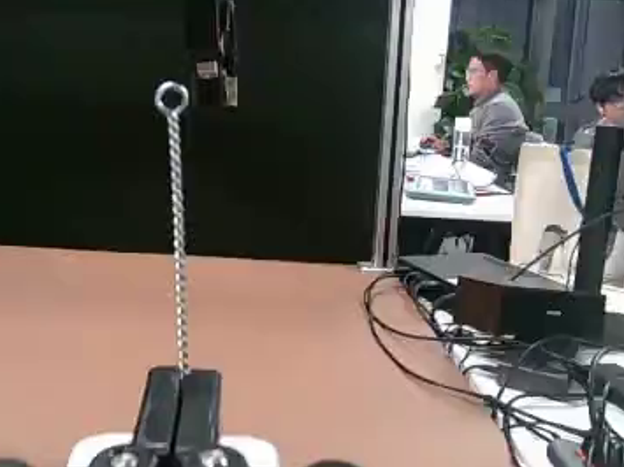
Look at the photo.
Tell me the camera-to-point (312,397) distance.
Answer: 0.84 metres
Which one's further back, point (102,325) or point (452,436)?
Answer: point (102,325)
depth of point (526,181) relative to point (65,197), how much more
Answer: 0.26 metres
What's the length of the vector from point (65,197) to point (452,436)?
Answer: 0.88 metres
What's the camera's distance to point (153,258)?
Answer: 1.34 metres
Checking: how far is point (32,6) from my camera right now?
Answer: 1.22 metres
